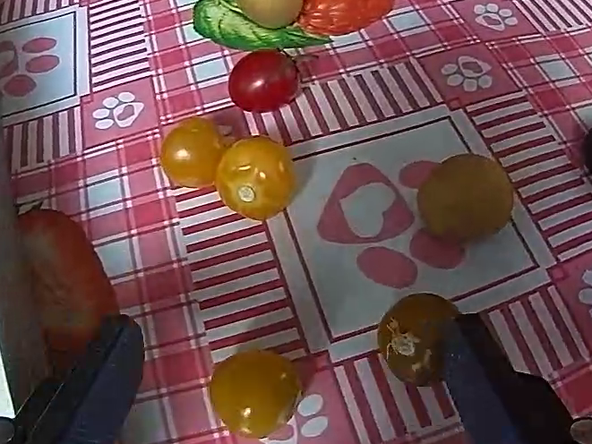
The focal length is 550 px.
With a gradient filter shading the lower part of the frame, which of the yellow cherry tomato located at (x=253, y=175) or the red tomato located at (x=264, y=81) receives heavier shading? the yellow cherry tomato
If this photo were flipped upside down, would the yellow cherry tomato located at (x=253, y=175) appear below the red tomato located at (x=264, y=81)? no
